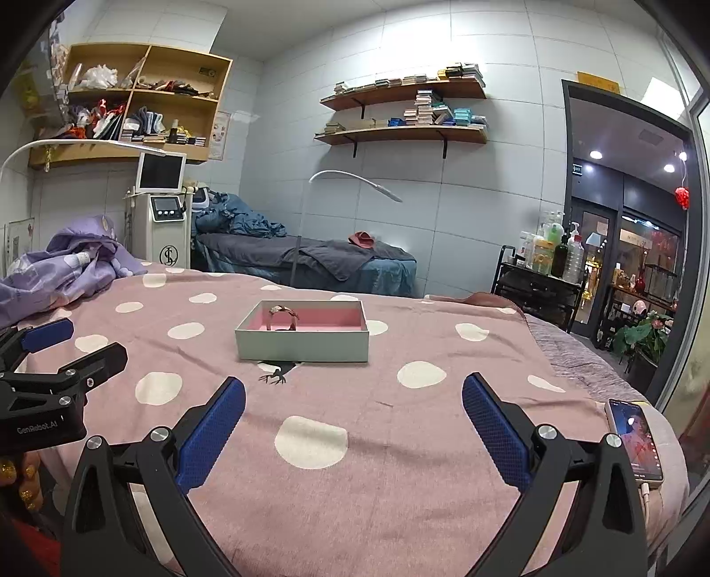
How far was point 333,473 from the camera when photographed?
0.187 metres

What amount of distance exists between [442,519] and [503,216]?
1472mm

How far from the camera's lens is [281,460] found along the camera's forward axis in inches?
7.68

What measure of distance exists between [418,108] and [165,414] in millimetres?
1698

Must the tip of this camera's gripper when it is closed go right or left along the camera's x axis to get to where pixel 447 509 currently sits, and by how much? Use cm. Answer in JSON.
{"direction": "right", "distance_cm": 6.8}

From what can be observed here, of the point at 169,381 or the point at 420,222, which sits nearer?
the point at 169,381

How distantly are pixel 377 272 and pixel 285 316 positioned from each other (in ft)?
2.260

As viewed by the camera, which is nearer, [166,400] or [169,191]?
[166,400]

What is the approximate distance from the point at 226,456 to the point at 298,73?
301.0 cm

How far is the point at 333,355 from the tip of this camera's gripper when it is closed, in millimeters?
265

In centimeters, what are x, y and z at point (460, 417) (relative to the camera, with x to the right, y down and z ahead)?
(11.4, 12.8, 26.0)

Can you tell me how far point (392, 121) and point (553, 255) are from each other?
4.011 feet

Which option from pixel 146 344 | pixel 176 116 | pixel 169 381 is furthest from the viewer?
pixel 176 116

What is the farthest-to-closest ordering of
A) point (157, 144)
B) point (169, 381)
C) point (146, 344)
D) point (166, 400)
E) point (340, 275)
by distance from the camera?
point (157, 144) > point (340, 275) > point (146, 344) > point (169, 381) > point (166, 400)

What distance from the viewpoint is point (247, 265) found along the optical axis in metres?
1.461

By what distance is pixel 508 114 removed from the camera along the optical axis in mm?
1093

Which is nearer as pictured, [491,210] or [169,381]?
[169,381]

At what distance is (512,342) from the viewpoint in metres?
0.446

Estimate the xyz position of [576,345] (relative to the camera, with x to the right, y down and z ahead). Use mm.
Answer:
(493, 105, 451)

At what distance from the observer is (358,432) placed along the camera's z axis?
0.231 metres

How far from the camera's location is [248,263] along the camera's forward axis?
1.453 metres

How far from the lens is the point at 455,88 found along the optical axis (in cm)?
114.2

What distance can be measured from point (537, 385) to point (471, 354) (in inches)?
4.80

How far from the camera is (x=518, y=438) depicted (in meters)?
0.065

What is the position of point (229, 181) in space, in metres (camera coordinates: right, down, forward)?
(-1.417, -1.326, 2.651)

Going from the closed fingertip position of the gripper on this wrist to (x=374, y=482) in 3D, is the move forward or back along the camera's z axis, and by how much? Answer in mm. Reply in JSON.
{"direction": "forward", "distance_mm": 50}

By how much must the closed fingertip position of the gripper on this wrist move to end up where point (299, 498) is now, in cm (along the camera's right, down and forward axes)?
(-4.2, 11.2, 3.1)
